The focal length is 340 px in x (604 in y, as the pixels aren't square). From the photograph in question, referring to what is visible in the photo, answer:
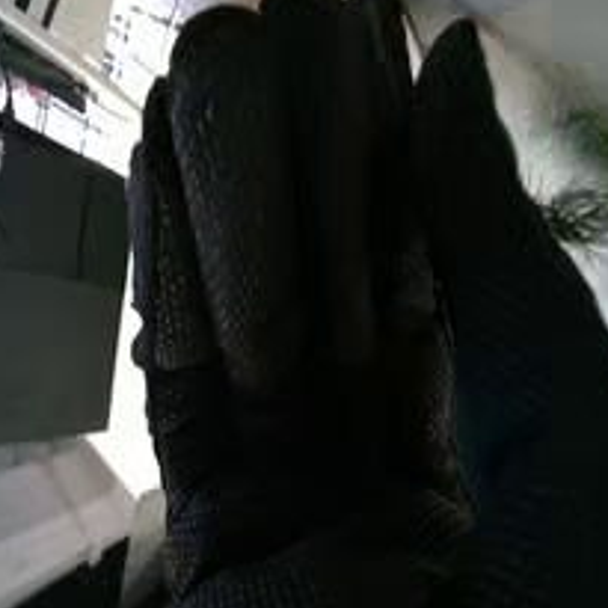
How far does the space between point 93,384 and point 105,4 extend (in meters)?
1.48

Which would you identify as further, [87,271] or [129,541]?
[129,541]

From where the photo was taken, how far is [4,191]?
61.2 cm

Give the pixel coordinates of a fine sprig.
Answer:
(582, 215)

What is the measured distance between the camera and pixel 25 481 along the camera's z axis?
2.87 metres

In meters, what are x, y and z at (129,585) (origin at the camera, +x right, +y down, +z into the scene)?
(-1.516, 1.375, 2.964)

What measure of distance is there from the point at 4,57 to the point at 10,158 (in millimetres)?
97

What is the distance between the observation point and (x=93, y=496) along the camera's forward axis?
3085 mm

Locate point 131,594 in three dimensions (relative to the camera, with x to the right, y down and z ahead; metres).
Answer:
(-1.500, 1.428, 2.984)

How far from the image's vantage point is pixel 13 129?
0.61m

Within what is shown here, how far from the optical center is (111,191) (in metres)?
0.76

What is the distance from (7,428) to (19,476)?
9.636 ft

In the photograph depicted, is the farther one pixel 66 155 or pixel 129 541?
pixel 129 541

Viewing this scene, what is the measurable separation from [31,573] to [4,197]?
248.6 cm

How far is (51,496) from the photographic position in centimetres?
288.7

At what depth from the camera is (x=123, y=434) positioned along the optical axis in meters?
3.17

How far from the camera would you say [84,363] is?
767mm

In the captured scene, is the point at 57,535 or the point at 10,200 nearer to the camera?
the point at 10,200
